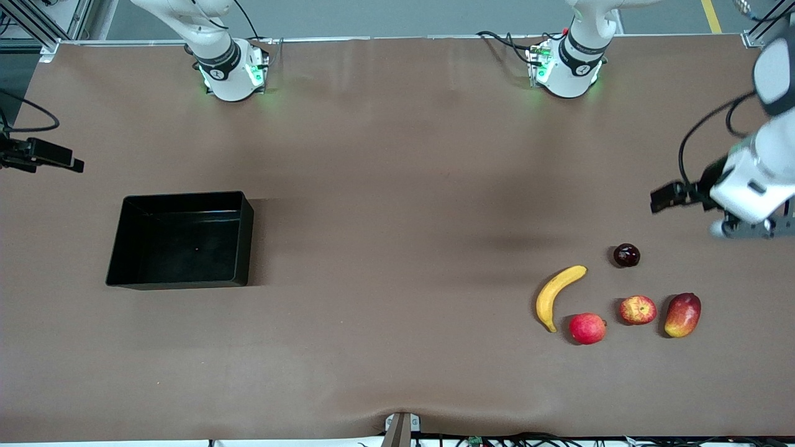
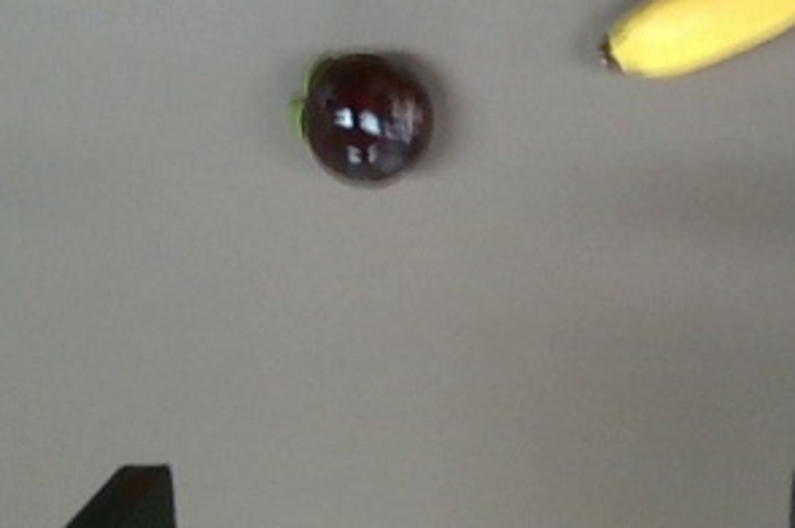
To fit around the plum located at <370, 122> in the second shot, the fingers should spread 59 mm.
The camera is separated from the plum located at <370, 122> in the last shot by 462 mm.
